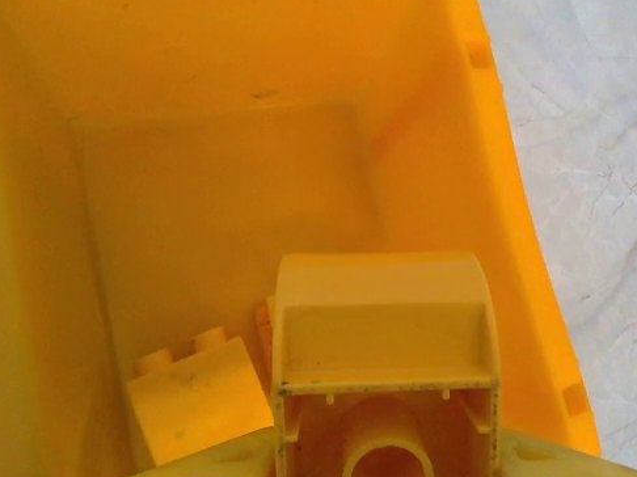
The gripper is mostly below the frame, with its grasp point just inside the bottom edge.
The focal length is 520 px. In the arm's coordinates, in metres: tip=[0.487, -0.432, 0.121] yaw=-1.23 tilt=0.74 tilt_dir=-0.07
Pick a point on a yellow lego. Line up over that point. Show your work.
Yellow lego: pixel (384, 338)
Spot straight below the gripper: (383, 455)
Offset right in the image ≈ -0.008 m
Offset up in the image ≈ 0.020 m
Image right, in the arm's axes = (cos(yaw), sin(yaw)) = (cos(-1.23), sin(-1.23)) = (0.334, -0.942)
Image up, in the arm's axes = (-sin(yaw), cos(yaw)) = (0.942, 0.334)
Move = offset right × image right + offset up × image up = -0.008 × (0.334, -0.942) + 0.020 × (0.942, 0.334) = (0.016, 0.014) m
Target = tip + move = (0.487, -0.432) + (0.016, 0.014) = (0.503, -0.418) m
Length of the move = √(0.016² + 0.014²) = 0.021 m
Already lined up (within 0.02 m)? 0.021 ≥ 0.02, so no
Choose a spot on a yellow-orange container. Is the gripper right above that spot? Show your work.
Yellow-orange container: pixel (452, 168)
Spot straight below the gripper: (383, 455)
Offset right in the image ≈ 0.033 m
Offset up in the image ≈ 0.071 m
Image right, in the arm's axes = (cos(yaw), sin(yaw)) = (cos(-1.23), sin(-1.23)) = (0.334, -0.942)
Image up, in the arm's axes = (-sin(yaw), cos(yaw)) = (0.942, 0.334)
Move = offset right × image right + offset up × image up = 0.033 × (0.334, -0.942) + 0.071 × (0.942, 0.334) = (0.078, -0.007) m
Target = tip + move = (0.487, -0.432) + (0.078, -0.007) = (0.565, -0.439) m
Length of the move = √(0.078² + (-0.007)²) = 0.078 m
Lined up (within 0.02 m)? 0.078 ≥ 0.02, so no
